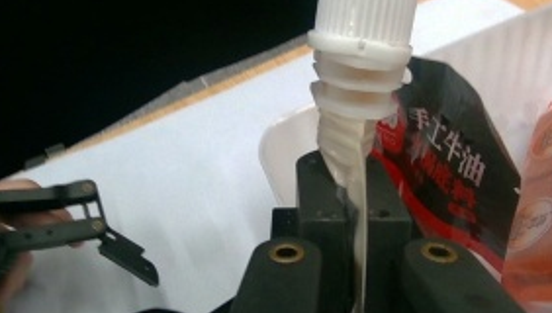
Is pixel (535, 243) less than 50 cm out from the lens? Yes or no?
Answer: Yes
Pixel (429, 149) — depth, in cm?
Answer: 16.1
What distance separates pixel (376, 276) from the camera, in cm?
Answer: 7.7
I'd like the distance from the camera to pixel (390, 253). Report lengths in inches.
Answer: 3.0
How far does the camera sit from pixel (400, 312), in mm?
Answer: 74
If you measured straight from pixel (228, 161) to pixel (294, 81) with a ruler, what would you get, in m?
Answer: 0.105
